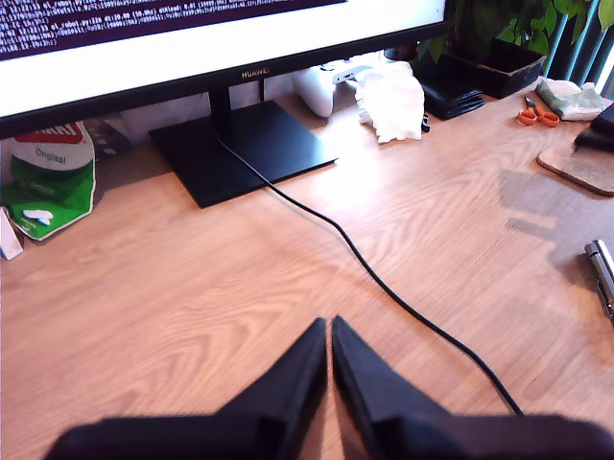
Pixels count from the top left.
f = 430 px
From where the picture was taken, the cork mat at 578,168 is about 52 centimeters away.
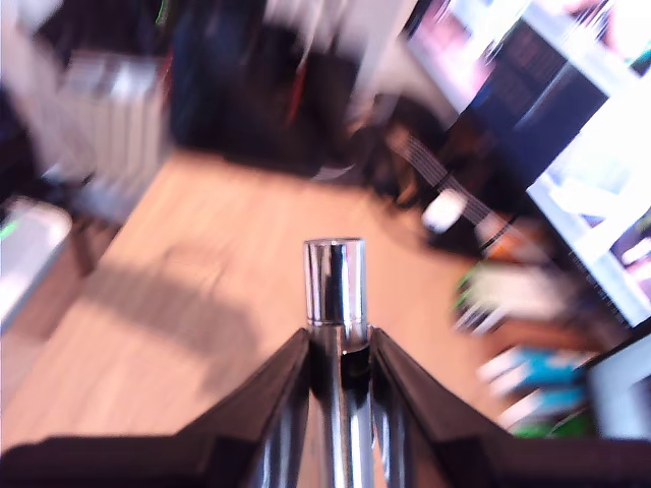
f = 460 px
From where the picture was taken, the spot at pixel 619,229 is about 51 centimeters away.
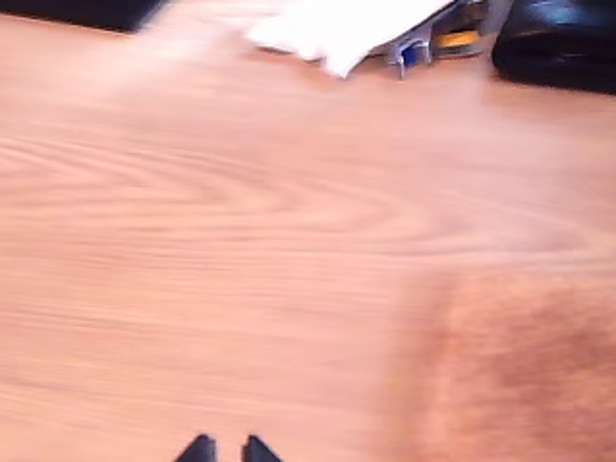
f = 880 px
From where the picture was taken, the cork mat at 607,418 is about 27 centimeters away.
